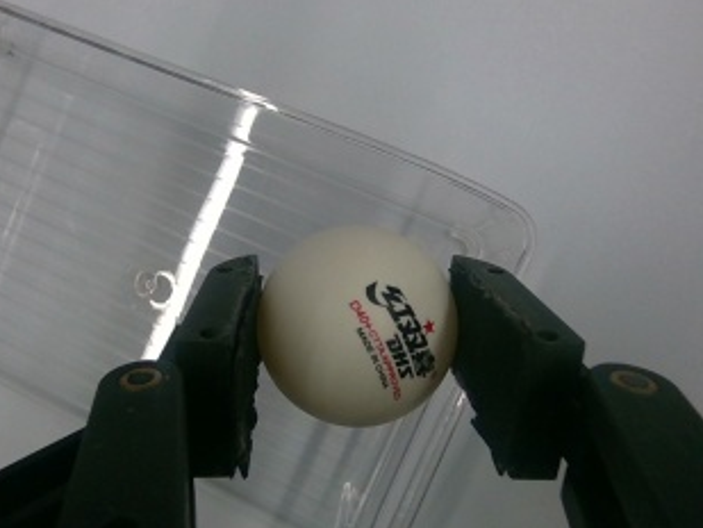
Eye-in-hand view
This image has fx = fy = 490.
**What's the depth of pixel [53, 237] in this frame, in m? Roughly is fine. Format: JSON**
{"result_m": 0.22}

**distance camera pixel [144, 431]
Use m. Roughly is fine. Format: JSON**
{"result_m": 0.06}

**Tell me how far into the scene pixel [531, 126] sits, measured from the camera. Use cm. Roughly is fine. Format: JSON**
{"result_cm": 21}

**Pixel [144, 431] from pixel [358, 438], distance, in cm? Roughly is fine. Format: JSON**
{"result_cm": 17}

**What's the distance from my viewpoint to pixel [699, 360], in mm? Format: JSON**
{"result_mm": 207}

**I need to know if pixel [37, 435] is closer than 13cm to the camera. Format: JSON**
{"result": false}

